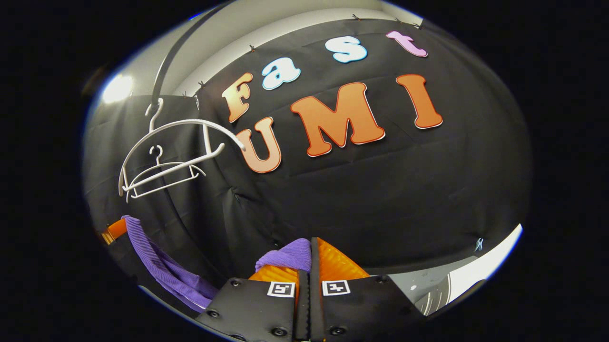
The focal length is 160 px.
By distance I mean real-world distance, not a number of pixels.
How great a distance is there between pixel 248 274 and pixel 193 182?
845 mm

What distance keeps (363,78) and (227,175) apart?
1076 millimetres

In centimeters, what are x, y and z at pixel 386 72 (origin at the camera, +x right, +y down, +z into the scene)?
(38.7, -56.2, 49.3)

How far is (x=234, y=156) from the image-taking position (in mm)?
969

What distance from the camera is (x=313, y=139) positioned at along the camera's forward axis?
0.702m

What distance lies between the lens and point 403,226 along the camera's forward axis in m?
0.654

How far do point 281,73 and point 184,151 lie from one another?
2.791 ft

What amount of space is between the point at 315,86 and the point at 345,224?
0.840m

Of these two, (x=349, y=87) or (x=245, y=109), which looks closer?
(x=349, y=87)

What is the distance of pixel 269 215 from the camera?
39.75 inches

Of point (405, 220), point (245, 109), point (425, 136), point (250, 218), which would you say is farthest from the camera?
point (250, 218)

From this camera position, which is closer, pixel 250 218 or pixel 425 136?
pixel 425 136

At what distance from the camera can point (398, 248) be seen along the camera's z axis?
0.700 meters

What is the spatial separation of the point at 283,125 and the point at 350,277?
788 mm

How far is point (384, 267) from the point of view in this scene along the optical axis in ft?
2.673

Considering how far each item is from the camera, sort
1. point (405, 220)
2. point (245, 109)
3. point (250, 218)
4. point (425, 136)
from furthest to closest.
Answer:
point (250, 218), point (245, 109), point (405, 220), point (425, 136)

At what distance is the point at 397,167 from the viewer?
0.599 m

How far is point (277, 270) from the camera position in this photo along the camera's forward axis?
8.5 centimetres

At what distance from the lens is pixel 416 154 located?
1.806 ft

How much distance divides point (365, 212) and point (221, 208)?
883 millimetres

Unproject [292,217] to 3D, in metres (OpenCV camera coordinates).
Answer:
(-0.079, 0.296, 0.888)

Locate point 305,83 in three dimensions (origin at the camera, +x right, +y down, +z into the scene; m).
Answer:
(-0.003, -0.539, 0.662)

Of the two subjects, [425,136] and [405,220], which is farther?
[405,220]
